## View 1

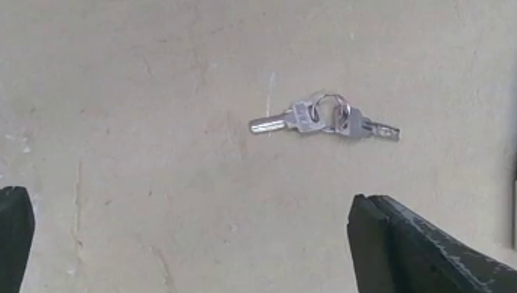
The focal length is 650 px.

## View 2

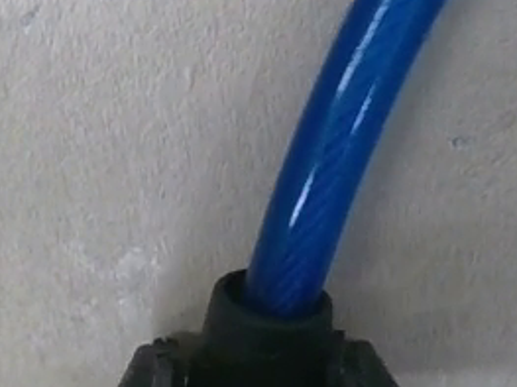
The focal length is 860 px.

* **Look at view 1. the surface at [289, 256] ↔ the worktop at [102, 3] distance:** 0.169 m
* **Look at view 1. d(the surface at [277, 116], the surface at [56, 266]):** 0.139 m
